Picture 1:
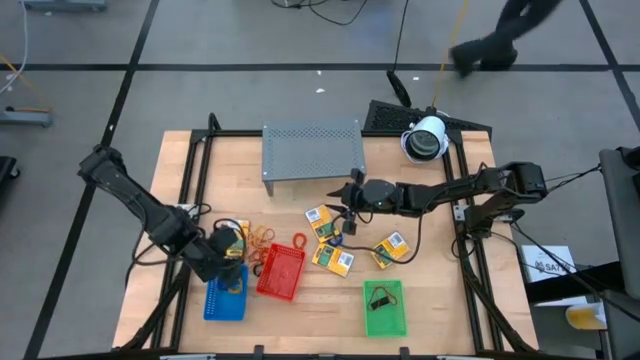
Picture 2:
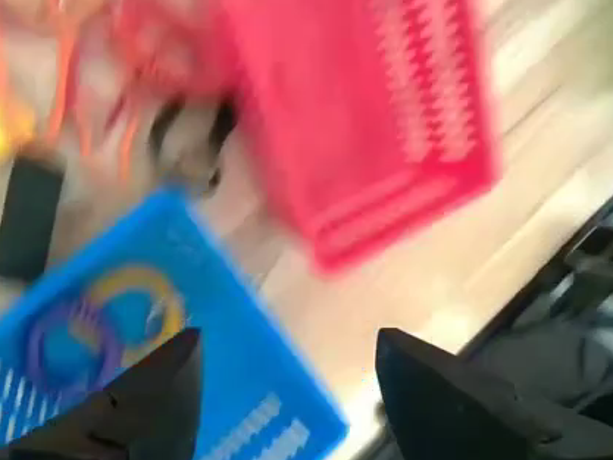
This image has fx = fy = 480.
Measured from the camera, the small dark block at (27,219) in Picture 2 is 19.1cm away.
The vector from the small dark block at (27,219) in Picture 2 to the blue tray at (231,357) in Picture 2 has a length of 12.9cm.
